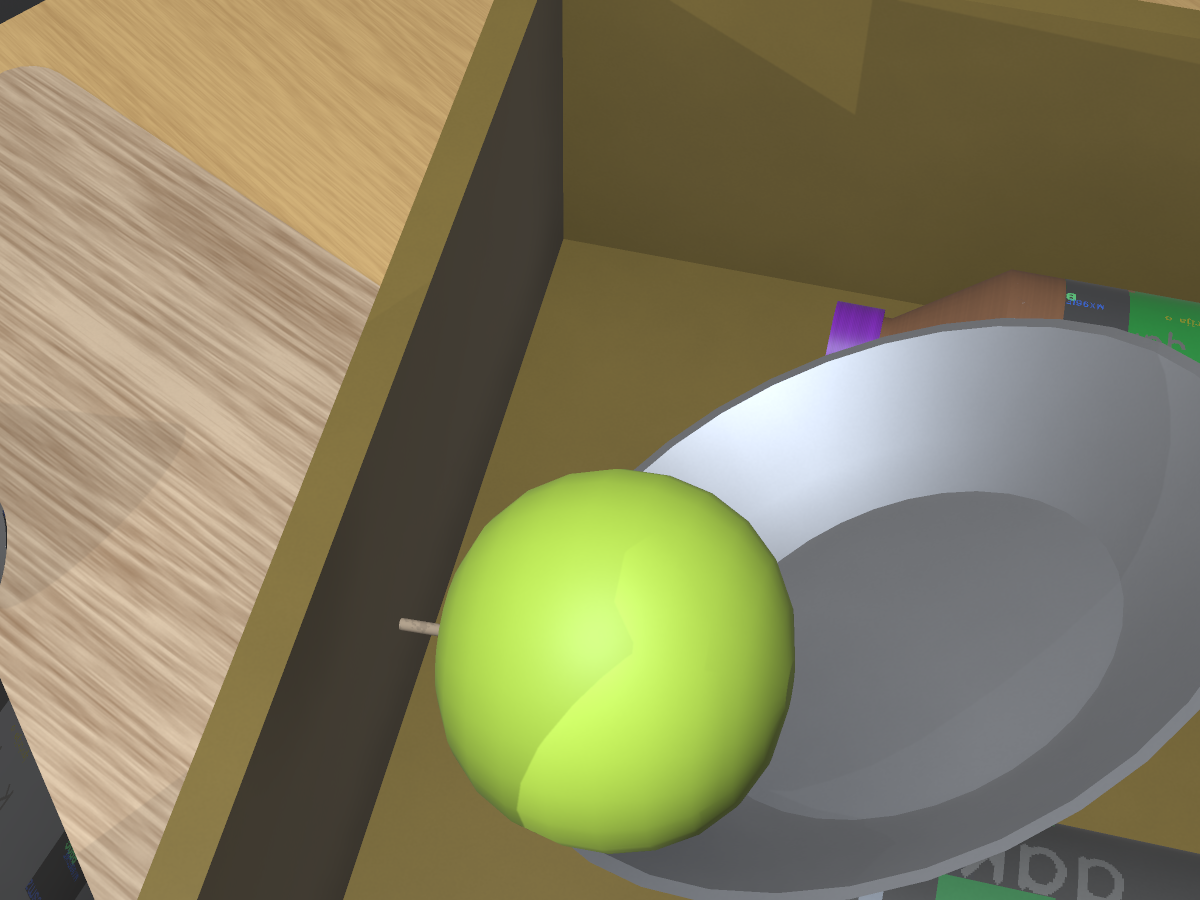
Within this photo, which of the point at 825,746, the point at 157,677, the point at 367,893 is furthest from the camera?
the point at 157,677

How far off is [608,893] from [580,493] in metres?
0.151

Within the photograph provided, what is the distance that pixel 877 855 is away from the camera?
0.400 m

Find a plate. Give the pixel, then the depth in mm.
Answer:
[953, 597], 461 mm

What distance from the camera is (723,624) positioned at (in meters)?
0.385

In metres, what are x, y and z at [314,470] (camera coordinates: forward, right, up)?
(0.443, -0.060, -0.004)

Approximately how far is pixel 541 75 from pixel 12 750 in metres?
0.267

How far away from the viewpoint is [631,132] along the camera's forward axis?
598mm

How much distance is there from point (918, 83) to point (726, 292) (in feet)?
0.321

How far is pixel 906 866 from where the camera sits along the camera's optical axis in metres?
0.384

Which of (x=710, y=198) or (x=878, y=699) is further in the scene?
(x=710, y=198)

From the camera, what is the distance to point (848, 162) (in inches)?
23.13

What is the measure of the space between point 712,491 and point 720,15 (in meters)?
0.134

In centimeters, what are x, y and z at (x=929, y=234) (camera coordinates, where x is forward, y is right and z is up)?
(60.3, 9.4, 6.2)

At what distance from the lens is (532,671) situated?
15.00 inches

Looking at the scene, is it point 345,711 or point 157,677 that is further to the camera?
point 157,677

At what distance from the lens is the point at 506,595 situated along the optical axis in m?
0.387

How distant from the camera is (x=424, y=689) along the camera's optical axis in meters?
0.546
